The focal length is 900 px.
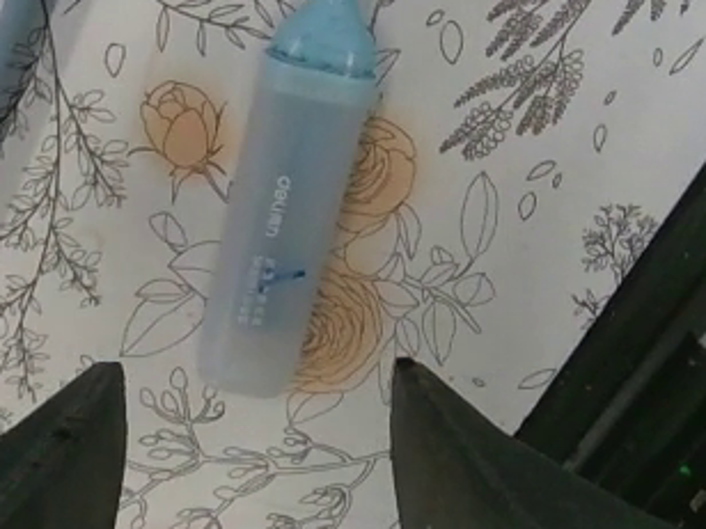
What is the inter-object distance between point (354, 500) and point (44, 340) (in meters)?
0.092

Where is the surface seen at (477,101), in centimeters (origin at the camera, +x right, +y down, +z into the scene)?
(2.6, -3.5, 19.8)

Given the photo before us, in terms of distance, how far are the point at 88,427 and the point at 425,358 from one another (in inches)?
4.89

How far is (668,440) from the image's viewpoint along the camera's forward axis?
244mm

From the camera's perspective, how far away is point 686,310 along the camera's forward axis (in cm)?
23.2

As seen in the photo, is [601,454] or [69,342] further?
[601,454]

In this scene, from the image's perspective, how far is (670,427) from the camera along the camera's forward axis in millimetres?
243

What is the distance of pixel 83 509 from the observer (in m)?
0.108

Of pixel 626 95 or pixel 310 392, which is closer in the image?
pixel 626 95

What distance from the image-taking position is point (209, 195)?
201mm

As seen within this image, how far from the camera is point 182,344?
0.710ft

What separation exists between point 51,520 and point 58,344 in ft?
0.416

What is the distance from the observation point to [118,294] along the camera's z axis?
0.685 ft

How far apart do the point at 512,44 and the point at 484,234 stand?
0.143ft

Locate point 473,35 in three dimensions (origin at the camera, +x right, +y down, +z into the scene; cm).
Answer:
(2.5, -4.8, 19.1)

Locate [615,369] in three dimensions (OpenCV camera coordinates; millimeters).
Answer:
(66, 27, 235)

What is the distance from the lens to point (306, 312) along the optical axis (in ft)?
0.665

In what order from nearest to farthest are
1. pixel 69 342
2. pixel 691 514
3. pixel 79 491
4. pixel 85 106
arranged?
pixel 79 491
pixel 85 106
pixel 69 342
pixel 691 514

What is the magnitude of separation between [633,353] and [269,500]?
101mm

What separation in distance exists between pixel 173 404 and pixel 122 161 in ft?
0.212

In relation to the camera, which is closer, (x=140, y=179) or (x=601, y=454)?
(x=140, y=179)

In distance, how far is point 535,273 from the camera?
217 millimetres

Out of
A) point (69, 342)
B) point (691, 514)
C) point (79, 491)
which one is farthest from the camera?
point (691, 514)
